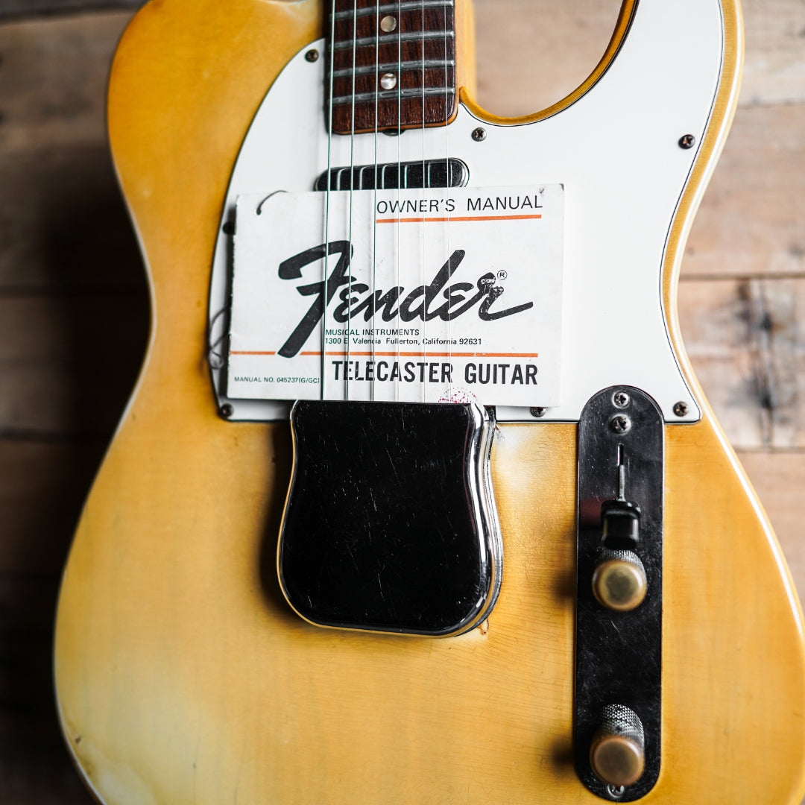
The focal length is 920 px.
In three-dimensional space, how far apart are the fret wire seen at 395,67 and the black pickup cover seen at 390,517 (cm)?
19.2cm

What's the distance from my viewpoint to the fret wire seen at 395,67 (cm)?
39.6cm

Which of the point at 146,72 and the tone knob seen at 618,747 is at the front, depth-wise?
the tone knob seen at 618,747

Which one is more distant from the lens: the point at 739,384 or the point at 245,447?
the point at 739,384

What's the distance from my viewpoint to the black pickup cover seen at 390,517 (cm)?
36.4cm

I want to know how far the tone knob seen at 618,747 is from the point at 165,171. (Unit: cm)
30.5cm

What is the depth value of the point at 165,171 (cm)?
41.5cm

